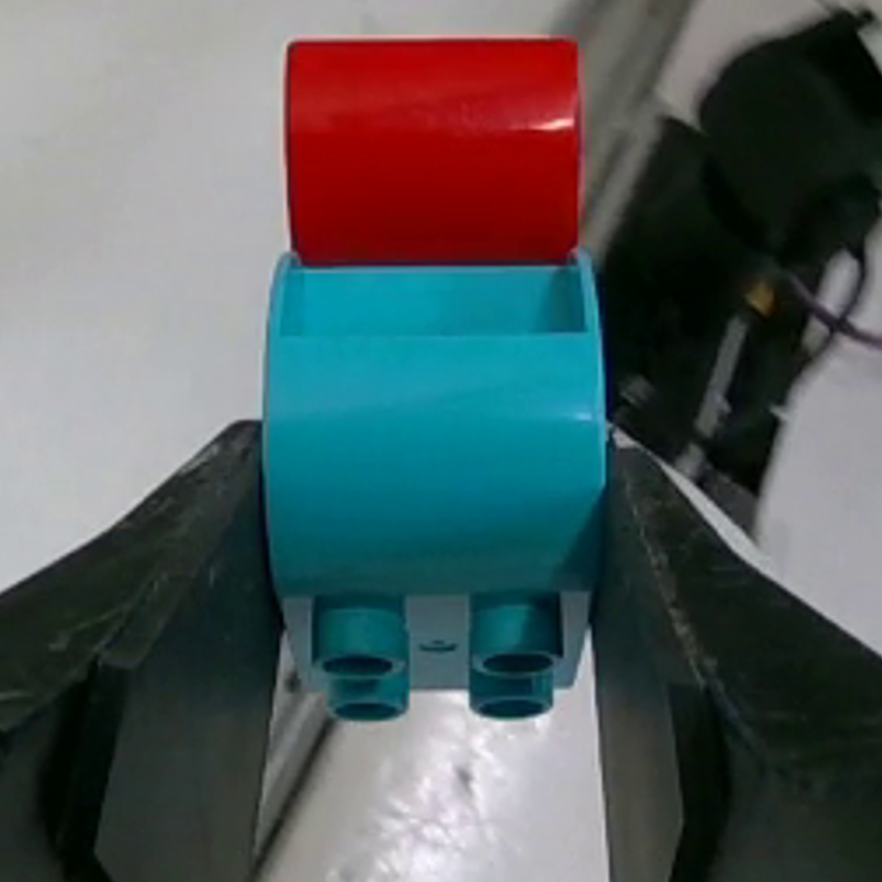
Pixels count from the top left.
Query: the red brick at [432, 138] how wide
Answer in mm. Spell it out.
Result: thirty-one millimetres
Query: Calculate the distance from the red brick at [432, 138] to the teal brick at [439, 442]. Answer in mm. Spell it out.
Result: thirty-four millimetres
